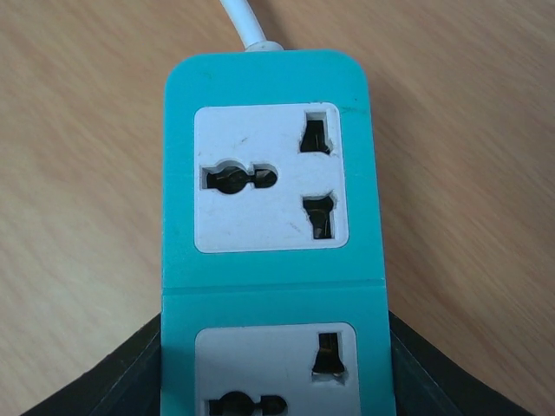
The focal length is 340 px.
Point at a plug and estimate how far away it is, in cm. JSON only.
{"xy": [276, 324], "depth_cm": 7.0}
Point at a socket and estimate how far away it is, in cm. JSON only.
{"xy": [270, 159], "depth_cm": 7.8}
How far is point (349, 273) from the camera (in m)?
0.072
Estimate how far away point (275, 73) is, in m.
0.082
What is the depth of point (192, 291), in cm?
7.2
